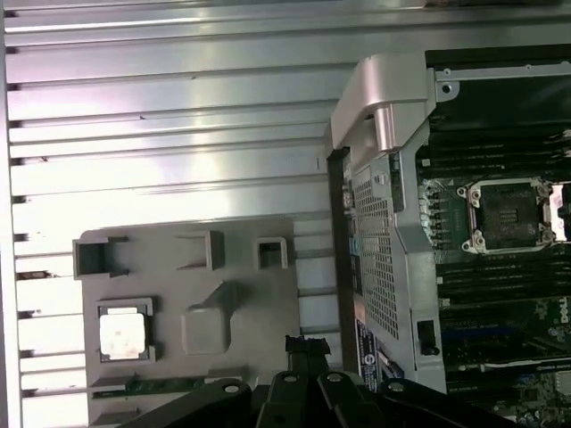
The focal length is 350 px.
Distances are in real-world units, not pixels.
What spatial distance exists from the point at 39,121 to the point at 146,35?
0.477 feet

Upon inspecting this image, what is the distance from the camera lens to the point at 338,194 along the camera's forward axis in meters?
0.35

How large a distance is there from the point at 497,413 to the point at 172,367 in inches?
12.98

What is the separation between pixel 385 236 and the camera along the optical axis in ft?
0.78

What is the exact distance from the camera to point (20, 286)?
36.0cm

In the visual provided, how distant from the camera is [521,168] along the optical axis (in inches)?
14.22

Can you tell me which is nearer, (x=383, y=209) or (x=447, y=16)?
(x=383, y=209)

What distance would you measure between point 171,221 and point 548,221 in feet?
1.27

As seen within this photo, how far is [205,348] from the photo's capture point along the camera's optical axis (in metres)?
0.22

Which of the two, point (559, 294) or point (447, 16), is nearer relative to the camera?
point (559, 294)

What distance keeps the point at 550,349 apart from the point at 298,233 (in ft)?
0.80

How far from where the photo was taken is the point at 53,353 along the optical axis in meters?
0.36

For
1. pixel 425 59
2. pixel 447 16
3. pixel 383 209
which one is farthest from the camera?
pixel 447 16

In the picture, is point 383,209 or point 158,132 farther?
point 158,132

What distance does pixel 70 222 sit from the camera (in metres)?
0.36

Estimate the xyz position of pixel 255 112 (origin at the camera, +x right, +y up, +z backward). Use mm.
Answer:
(-32, 112, -374)

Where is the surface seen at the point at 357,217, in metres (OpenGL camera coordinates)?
(0.064, 0.001, -0.315)

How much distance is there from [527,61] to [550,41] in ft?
0.81

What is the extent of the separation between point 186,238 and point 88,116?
16.7 centimetres

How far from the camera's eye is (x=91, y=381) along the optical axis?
35.2cm

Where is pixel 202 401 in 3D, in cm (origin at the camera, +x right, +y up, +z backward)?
(-2.4, -5.3, -10.2)

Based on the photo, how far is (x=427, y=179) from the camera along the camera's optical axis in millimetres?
359

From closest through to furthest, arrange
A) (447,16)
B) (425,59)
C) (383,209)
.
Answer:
(425,59) < (383,209) < (447,16)
